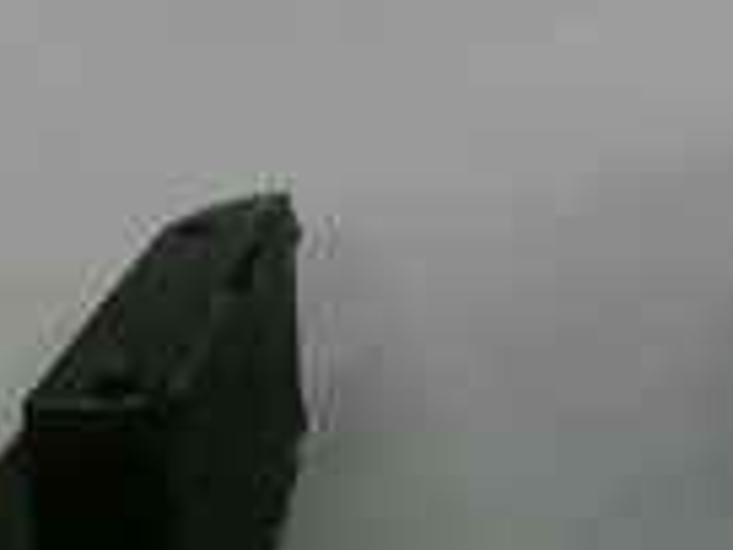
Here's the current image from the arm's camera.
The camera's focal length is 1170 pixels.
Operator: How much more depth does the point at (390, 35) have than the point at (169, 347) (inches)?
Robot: 2.8
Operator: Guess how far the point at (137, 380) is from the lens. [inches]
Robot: 2.9
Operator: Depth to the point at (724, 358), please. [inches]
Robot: 4.9
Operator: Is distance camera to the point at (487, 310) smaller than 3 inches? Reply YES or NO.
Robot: NO
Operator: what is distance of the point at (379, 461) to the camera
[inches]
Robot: 4.6
